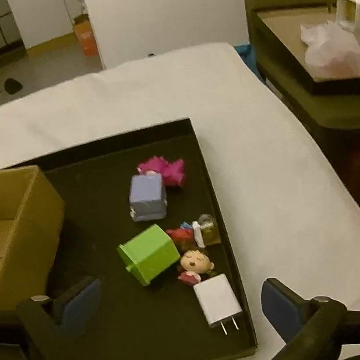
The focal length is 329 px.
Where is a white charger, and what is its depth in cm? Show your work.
Pixel: (218, 298)
Edges: (203, 312), (236, 297)
Span in the image = sqrt((236 - 203)**2 + (312 - 297)**2) = 36 px
Real span ~ 3.5 cm
Depth = focal length * real span / span in the image = 329 * 3.5 / 36 = 32.0 cm
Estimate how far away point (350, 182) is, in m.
0.653
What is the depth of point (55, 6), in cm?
213.2
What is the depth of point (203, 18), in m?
1.466
